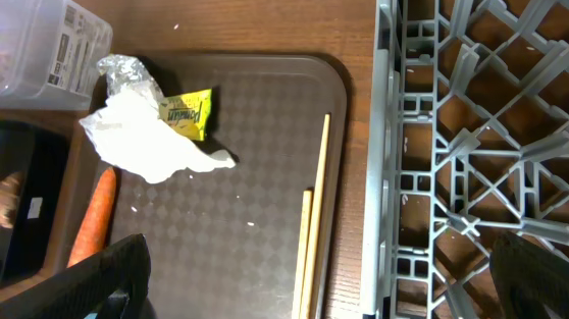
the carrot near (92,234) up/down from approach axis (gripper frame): Down by 0.160 m.
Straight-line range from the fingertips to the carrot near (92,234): 0.349 m.
